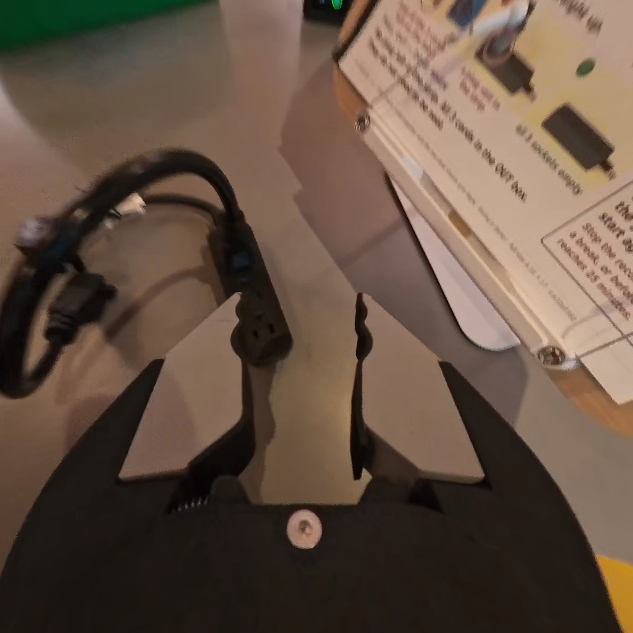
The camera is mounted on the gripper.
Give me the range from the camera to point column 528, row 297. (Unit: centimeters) 18.3
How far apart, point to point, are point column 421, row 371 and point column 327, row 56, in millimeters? 441
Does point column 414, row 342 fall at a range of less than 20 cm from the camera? Yep.
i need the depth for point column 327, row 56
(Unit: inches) 14.8
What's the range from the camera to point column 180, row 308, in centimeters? 24.6
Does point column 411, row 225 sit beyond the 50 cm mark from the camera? Nope.
